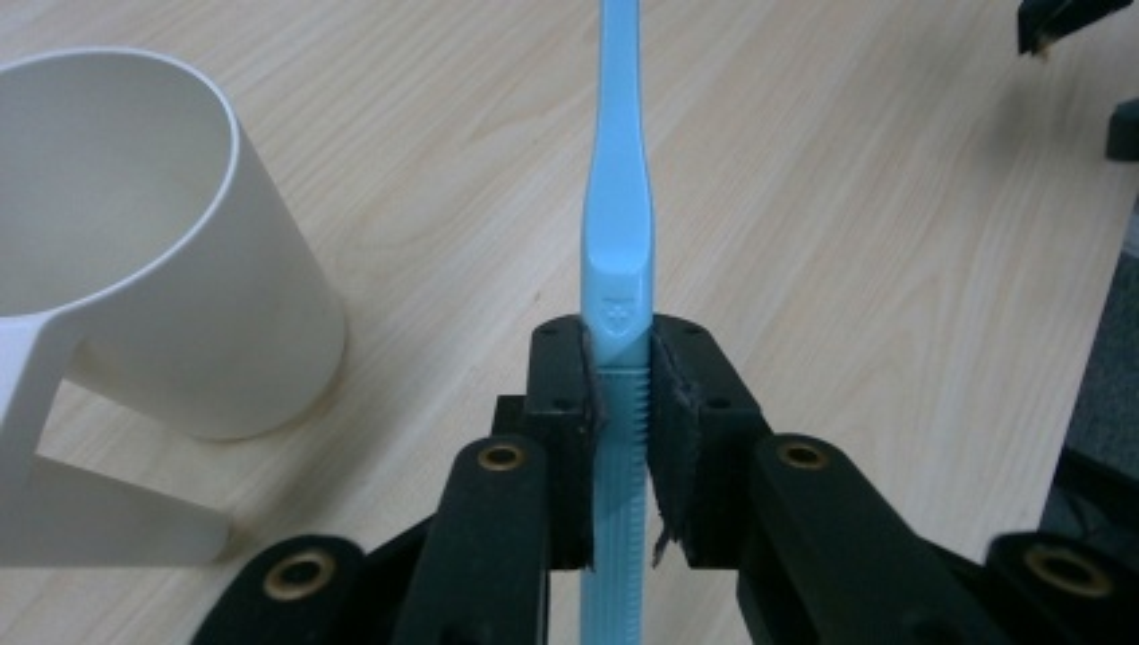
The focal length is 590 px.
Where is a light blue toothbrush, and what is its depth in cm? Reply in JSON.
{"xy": [619, 243], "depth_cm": 9.1}
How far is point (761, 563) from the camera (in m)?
0.07
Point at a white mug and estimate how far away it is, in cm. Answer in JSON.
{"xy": [149, 283], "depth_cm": 11.5}
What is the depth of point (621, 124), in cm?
9.2
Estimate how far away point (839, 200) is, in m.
0.26
